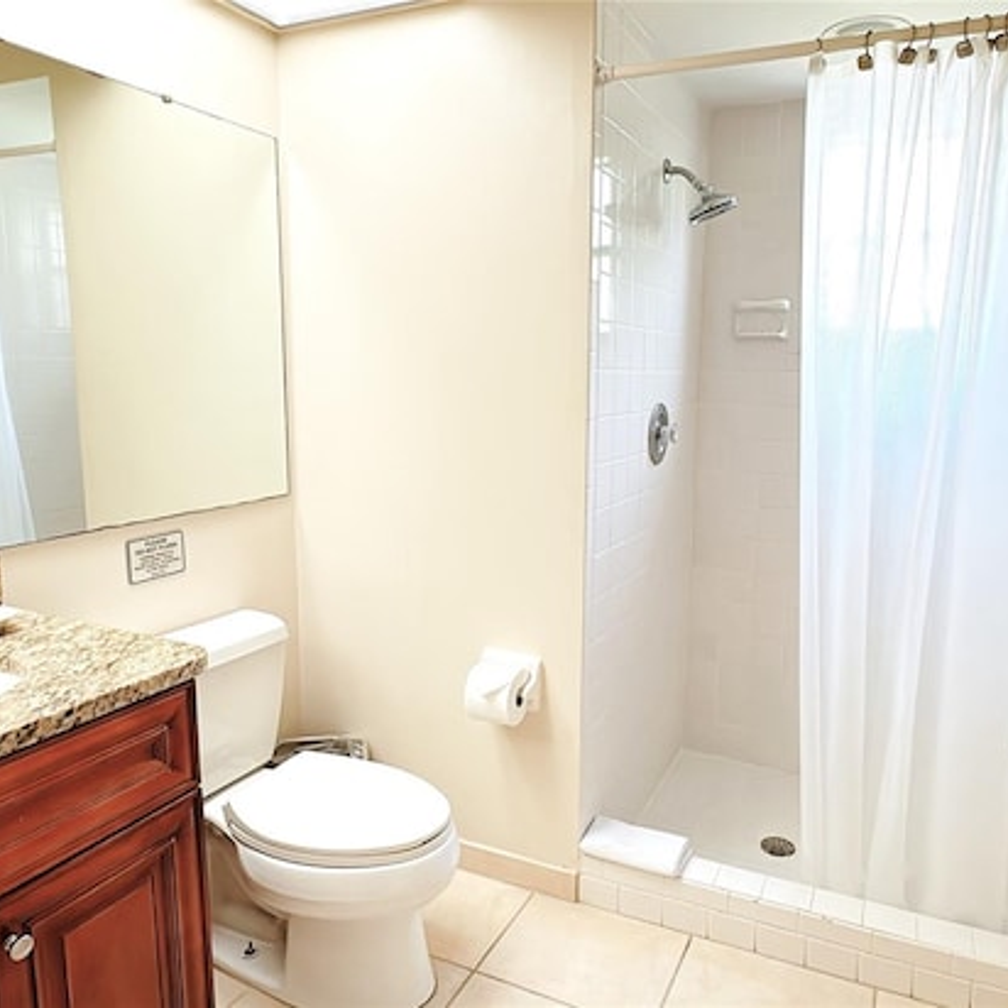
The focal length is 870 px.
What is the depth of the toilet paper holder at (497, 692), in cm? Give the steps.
Endpoints: (502, 648), (502, 726)
Real span ≈ 18.9 cm
Apparent span = 726 - 648 = 78 px
Depth = focal length × real span / apparent span = 870 × 18.9 / 78 = 210.8 cm
